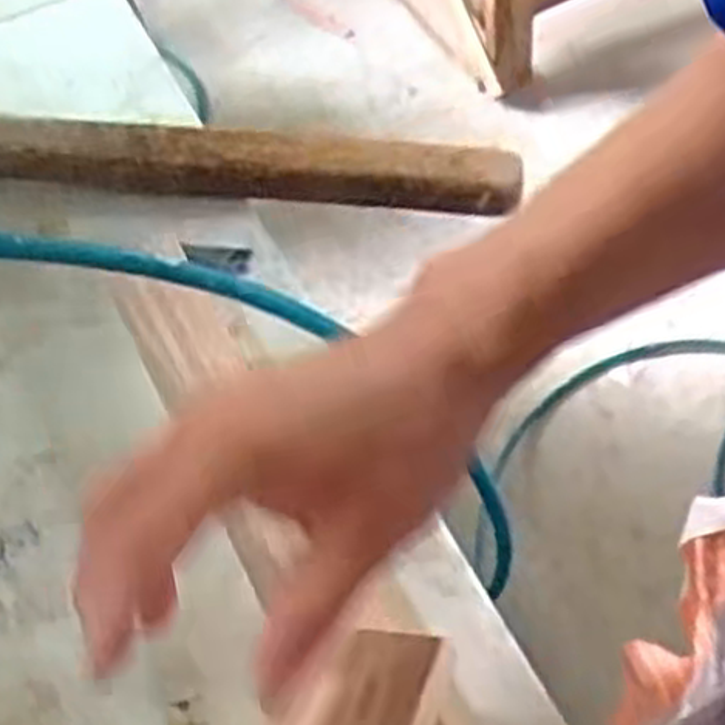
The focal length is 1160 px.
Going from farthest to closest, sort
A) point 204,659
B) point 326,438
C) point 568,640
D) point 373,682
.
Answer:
point 568,640 → point 204,659 → point 373,682 → point 326,438

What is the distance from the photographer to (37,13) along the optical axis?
67.0cm

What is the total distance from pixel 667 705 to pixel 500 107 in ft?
3.869

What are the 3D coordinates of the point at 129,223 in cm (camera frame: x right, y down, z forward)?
(-11.8, -7.0, 58.6)

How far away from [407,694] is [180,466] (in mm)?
124

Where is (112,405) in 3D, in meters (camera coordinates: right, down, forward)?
(-0.112, 0.019, 0.521)

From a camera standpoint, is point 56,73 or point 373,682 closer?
point 373,682

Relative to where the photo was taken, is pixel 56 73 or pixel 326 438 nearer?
pixel 326 438

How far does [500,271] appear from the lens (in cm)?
35.4

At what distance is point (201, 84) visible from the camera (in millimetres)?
1593

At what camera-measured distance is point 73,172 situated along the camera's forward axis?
58.2cm

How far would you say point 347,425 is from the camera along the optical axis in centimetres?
33.2

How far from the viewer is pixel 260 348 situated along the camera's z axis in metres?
0.544

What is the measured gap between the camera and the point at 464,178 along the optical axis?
573mm

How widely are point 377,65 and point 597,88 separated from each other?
1.062ft

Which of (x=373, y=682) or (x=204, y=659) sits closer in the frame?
(x=373, y=682)

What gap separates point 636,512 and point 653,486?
35 mm

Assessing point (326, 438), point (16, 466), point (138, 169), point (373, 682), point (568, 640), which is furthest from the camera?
point (568, 640)

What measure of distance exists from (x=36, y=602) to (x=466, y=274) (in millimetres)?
240

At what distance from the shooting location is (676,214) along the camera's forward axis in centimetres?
35.3

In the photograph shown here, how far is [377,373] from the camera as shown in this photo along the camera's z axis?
0.341 m

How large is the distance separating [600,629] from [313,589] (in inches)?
37.77

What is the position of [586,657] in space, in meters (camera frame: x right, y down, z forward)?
(0.231, 0.304, 1.217)
